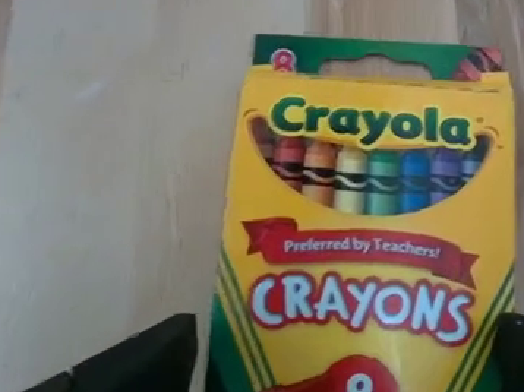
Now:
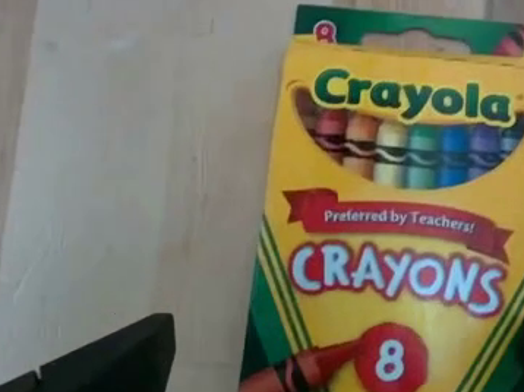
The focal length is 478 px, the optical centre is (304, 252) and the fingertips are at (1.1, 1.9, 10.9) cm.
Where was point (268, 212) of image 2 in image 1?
[227, 245]
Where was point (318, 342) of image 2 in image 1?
[281, 379]
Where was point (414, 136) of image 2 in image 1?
[374, 162]
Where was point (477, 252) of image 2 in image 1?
[443, 278]
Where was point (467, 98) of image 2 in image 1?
[426, 122]
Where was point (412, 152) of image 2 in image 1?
[372, 178]
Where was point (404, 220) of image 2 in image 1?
[367, 247]
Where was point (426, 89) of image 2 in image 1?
[385, 115]
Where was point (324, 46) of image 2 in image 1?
[280, 74]
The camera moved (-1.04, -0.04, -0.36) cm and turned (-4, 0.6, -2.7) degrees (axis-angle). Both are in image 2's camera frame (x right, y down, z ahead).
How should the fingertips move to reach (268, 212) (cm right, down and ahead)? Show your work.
Match in image 1: (227, 245)
Lens distortion: small
Corrected for the turn = (227, 245) rotated by (4, -0.6, 2.7) degrees = (223, 208)
Shift in x = 223 - 268 = -45 px
Pixels from centre = 223 - 304 = -81 px
Depth = (focal length · move right - pixels from centre · move ahead) / shift = (478 · (-1.04) - (-81) · (-0.36)) / (-45) = (-497.12 - 29.16) / (-45) = -526.28 / (-45) = 11.7 cm
Right of the camera = (x - centre x) · depth / focal length = (268 - 304) · 11.7 / 478 = -0.9 cm
Down from the camera = (y - centre y) · depth / focal length = (212 - 252) · 11.7 / 478 = -1.0 cm
From the fingertips = (right, down, depth) - fingertips = (-0.9, -1.0, 11.7) - (1.1, 1.9, 10.9) = (-2.0, -2.9, 0.8) cm
Between the fingers? no
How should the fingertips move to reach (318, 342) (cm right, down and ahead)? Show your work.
Match in image 1: (281, 379)
Lens distortion: small
Corrected for the turn = (281, 379) rotated by (4, -0.6, 2.7) degrees = (271, 343)
Shift in x = 271 - 318 = -47 px
Pixels from centre = 271 - 304 = -33 px
Depth = (focal length · move right - pixels from centre · move ahead) / shift = (478 · (-1.04) - (-33) · (-0.36)) / (-47) = (-497.12 - 11.88) / (-47) = -509 / (-47) = 10.8 cm
Right of the camera = (x - centre x) · depth / focal length = (318 - 304) · 10.8 / 478 = 0.3 cm
Down from the camera = (y - centre y) · depth / focal length = (342 - 252) · 10.8 / 478 = 2.0 cm
From the fingertips = (right, down, depth) - fingertips = (0.3, 2.0, 10.8) - (1.1, 1.9, 10.9) = (-0.8, 0.1, -0.1) cm
Between the fingers? yes
